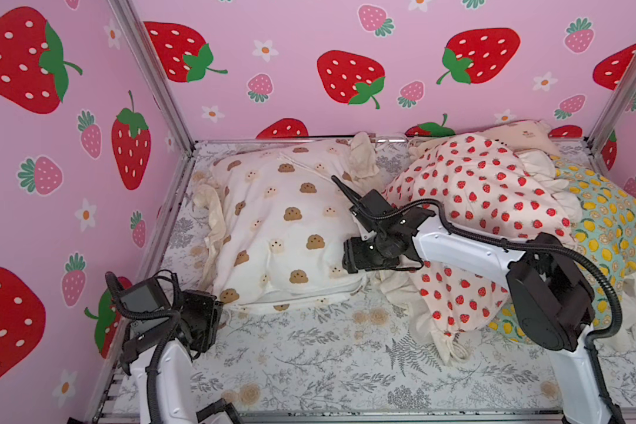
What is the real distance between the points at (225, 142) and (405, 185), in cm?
58.1
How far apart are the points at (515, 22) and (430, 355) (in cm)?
77.1
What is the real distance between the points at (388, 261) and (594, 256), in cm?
38.1
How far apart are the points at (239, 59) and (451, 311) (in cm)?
78.3
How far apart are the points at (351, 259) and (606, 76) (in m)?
0.824
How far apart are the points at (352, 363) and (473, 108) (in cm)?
74.2
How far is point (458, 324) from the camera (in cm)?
82.7
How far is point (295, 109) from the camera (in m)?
1.206
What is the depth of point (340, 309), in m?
0.929
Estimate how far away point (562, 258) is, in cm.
56.0
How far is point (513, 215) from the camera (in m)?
0.784
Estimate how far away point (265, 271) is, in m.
0.909
